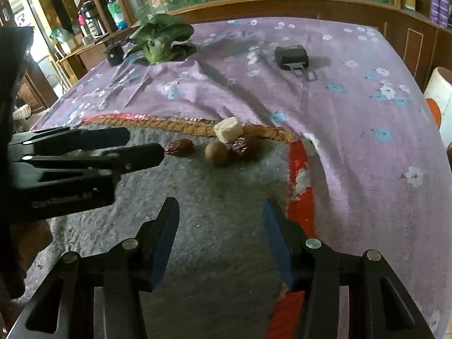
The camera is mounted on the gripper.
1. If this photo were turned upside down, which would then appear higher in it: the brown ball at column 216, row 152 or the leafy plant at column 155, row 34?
the brown ball
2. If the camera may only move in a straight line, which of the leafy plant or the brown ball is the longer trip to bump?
the leafy plant
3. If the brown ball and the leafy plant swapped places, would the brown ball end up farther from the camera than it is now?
yes
